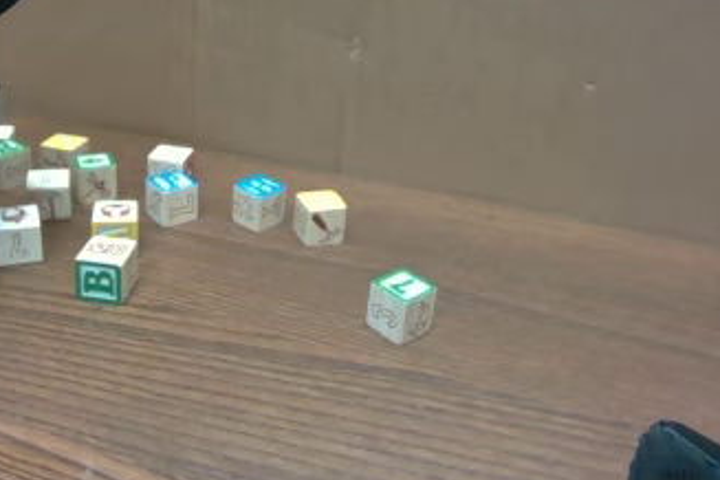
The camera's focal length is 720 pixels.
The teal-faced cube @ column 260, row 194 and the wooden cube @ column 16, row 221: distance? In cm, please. About 17.1 centimeters apart.
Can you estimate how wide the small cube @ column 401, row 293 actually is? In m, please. My estimate is 0.040 meters.
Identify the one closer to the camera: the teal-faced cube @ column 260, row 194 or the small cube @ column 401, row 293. Should be the small cube.
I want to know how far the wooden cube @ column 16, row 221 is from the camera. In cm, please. Roughly 47.1 centimeters.
